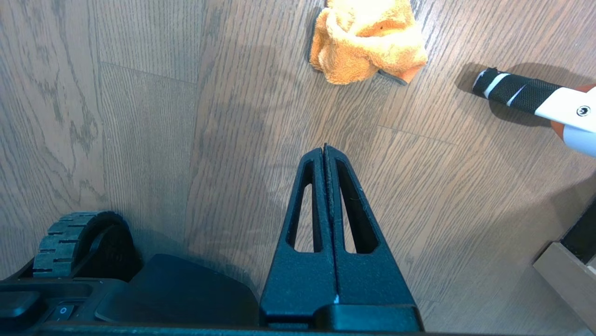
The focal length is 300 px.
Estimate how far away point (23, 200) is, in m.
0.502
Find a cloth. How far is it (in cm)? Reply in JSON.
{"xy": [367, 42], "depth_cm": 30.5}
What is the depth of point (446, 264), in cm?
52.6
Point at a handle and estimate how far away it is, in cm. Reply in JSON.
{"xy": [512, 90], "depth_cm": 31.5}
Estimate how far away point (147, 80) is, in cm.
41.0
